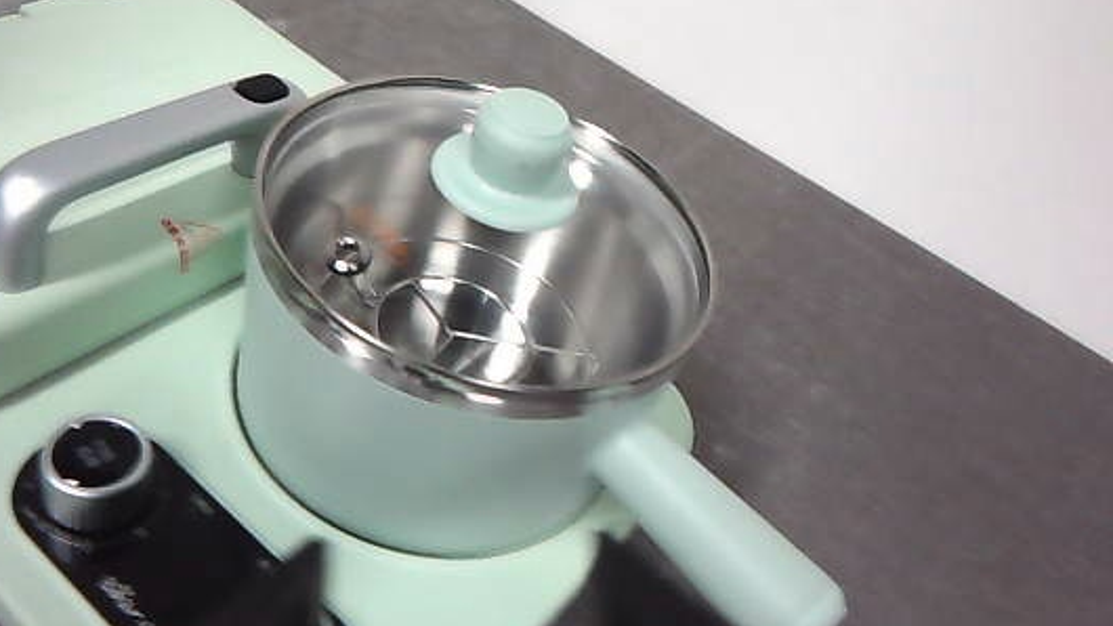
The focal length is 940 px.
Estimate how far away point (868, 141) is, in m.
0.648
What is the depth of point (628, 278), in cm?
35.1
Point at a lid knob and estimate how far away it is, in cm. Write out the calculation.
Position in the image: (505, 175)
Opposite edges: (468, 215), (568, 119)
Apparent size = √((568 - 468)² + (215 - 119)²) = 139 px
Real size ≈ 4.3 cm
Distance from the camera = focal length × real size / apparent size = 940 × 4.3 / 139 = 29.1 cm
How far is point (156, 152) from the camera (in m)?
0.332
